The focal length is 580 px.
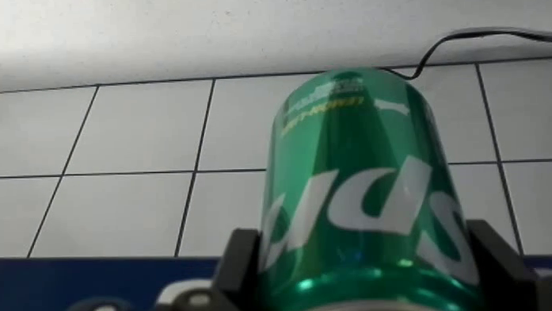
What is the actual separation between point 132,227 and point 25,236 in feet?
0.50

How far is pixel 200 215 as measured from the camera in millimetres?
762

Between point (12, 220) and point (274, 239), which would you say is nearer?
point (274, 239)

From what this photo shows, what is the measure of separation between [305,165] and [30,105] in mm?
929

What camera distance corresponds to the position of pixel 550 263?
0.881 feet

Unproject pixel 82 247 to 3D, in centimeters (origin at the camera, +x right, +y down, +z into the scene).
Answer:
(-25.5, 12.2, 74.8)

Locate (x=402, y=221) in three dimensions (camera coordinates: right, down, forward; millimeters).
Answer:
(29, 15, 134)

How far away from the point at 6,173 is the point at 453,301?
2.848 feet

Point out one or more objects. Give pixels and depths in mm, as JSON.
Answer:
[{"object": "green Sprite can", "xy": [364, 183], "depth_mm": 142}]

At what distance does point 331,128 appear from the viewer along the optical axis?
0.530ft

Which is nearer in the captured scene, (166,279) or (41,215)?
(166,279)

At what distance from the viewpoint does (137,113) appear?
927 mm

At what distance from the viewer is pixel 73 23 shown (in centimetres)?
90.5

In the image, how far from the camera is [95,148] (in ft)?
2.89

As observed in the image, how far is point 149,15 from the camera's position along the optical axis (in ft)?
2.90

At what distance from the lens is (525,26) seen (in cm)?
84.5

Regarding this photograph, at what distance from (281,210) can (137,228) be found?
0.64 meters

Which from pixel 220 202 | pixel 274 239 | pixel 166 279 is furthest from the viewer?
pixel 220 202
